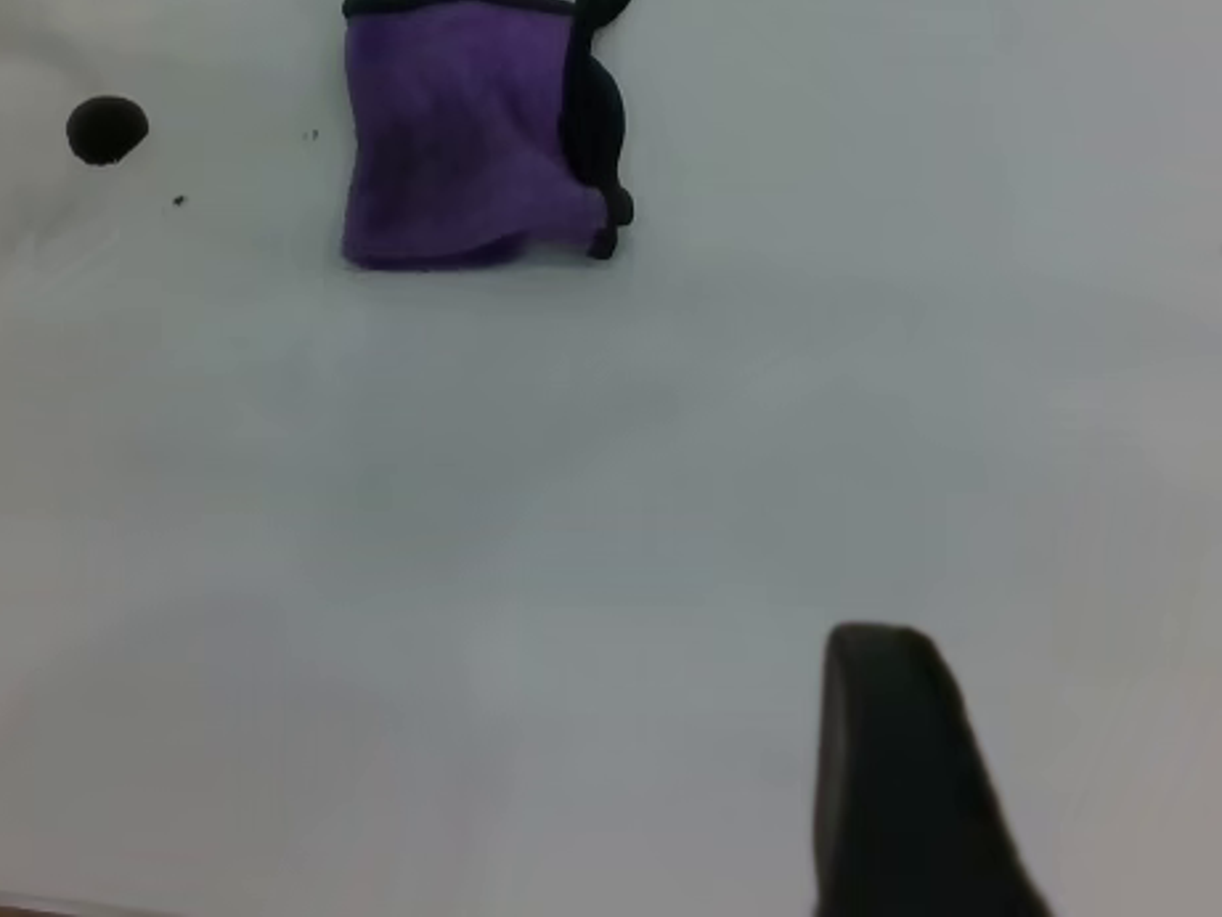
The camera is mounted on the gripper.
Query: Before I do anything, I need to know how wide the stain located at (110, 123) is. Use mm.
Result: 28
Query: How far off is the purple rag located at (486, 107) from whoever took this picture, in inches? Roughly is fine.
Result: 23
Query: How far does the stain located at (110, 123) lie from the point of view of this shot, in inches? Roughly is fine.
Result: 24
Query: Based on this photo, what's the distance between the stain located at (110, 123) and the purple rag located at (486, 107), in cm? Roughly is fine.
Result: 14
